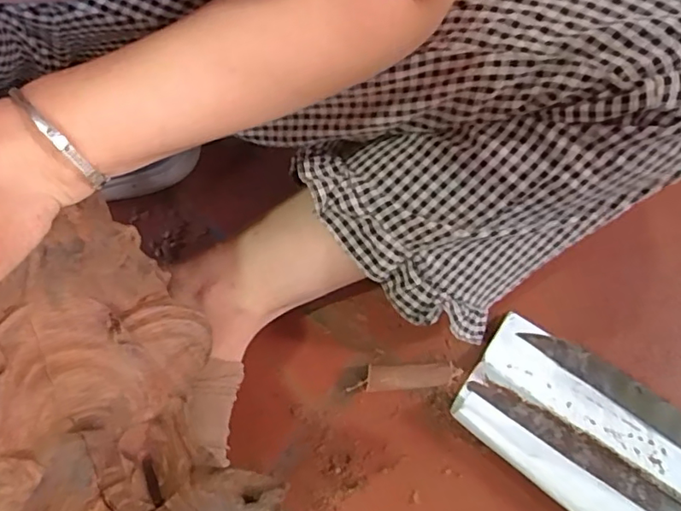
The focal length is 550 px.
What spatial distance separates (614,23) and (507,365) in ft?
0.81

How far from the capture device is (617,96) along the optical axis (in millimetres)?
306

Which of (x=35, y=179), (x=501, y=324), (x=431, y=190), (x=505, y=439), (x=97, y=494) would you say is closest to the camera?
(x=35, y=179)

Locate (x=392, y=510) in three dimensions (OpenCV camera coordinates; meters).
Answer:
(0.037, 0.191, 0.410)

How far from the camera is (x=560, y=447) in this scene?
0.43 meters

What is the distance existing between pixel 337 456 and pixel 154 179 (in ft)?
0.90

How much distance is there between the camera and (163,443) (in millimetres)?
292

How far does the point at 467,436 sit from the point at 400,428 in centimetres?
5.1

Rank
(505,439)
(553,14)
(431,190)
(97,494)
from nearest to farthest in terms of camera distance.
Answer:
(97,494)
(553,14)
(431,190)
(505,439)

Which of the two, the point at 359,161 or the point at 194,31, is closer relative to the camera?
the point at 194,31

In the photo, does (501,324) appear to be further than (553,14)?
Yes

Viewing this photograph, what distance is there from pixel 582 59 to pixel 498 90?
0.136 feet

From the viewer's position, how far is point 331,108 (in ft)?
1.20

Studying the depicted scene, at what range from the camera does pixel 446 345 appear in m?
0.46

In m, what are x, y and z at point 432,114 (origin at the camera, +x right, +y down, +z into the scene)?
(0.053, -0.084, 0.348)

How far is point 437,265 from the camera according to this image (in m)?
0.38

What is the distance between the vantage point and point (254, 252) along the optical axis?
1.289ft

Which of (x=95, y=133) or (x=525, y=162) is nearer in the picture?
(x=95, y=133)

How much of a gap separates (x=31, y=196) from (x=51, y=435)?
113 millimetres

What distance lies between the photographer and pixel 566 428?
43.8 centimetres

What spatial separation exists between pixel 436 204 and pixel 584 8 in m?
0.12

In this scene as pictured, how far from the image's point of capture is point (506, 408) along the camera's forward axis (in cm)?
44.1

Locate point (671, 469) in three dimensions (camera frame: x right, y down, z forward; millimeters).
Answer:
(241, 159, 431)
